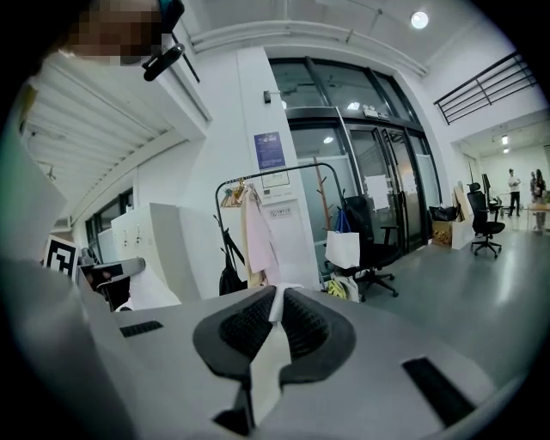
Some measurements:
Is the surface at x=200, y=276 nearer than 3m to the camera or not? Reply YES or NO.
YES
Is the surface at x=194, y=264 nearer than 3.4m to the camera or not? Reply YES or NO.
YES
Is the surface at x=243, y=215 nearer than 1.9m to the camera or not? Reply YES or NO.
YES
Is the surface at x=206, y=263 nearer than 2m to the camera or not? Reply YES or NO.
YES
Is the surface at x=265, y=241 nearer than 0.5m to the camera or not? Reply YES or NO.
NO
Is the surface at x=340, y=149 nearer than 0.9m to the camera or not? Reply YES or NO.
NO
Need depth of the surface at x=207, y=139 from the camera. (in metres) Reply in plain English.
Approximately 1.41m.
